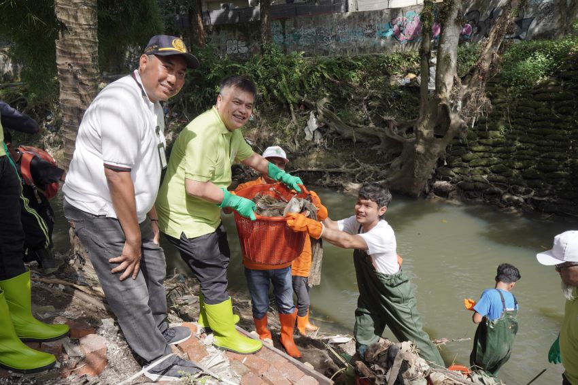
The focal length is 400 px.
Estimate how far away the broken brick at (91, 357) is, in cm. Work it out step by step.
Edges: (92, 333), (92, 376)
Actual size ≈ 28.7 cm
Apparent size = 376 − 333 = 43 px
Distance from the camera = focal length × actual size / apparent size = 400 × 28.7 / 43 = 267.0 cm
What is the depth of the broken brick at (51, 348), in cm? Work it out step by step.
Edges: (39, 348), (62, 348)
Actual size ≈ 15.3 cm
Apparent size = 62 − 39 = 23 px
Distance from the camera = focal length × actual size / apparent size = 400 × 15.3 / 23 = 266.1 cm
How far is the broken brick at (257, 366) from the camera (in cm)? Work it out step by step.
Edges: (244, 357), (268, 369)
Actual size ≈ 19.5 cm
Apparent size = √((268 − 244)² + (369 − 357)²) = 27 px
Distance from the camera = focal length × actual size / apparent size = 400 × 19.5 / 27 = 288.9 cm
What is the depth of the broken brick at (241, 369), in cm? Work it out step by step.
Edges: (230, 361), (246, 374)
Actual size ≈ 15.0 cm
Apparent size = √((246 − 230)² + (374 − 361)²) = 21 px
Distance from the camera = focal length × actual size / apparent size = 400 × 15.0 / 21 = 285.7 cm
